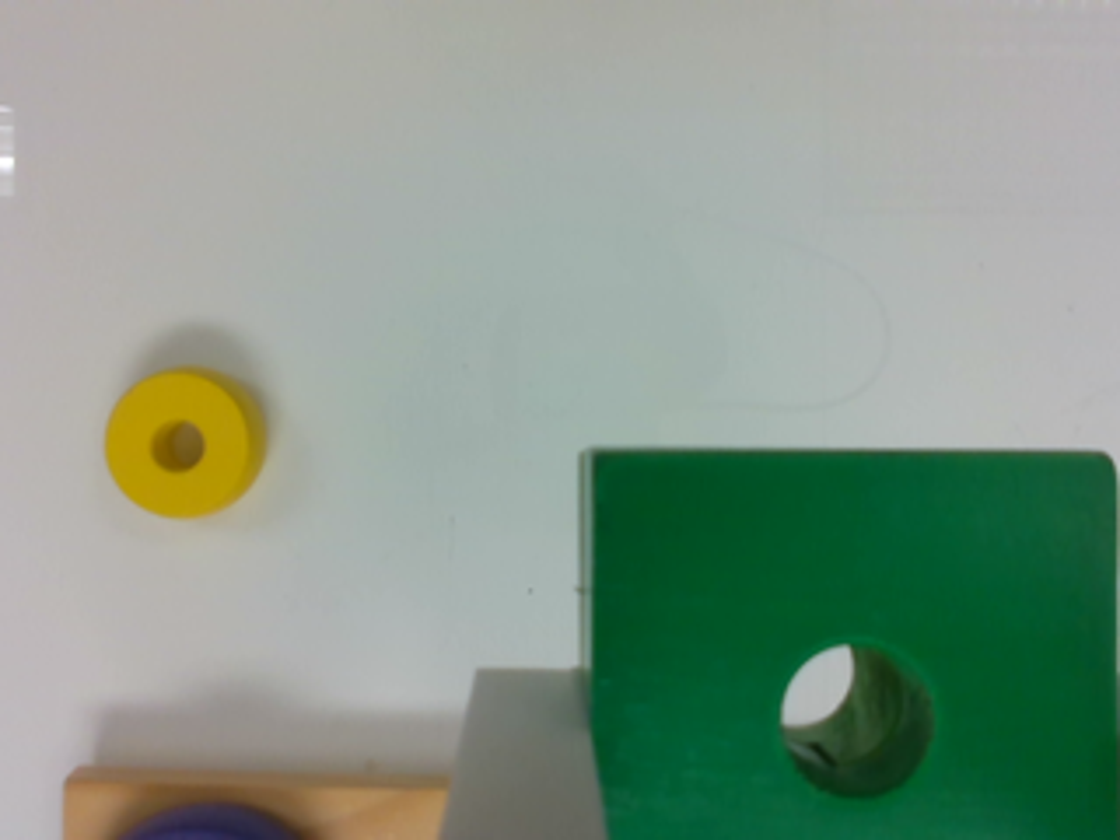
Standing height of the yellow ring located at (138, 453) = 18mm
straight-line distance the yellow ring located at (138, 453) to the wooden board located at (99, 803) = 107mm
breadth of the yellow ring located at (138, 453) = 47mm
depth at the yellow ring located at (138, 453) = 335mm
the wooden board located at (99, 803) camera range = 330mm
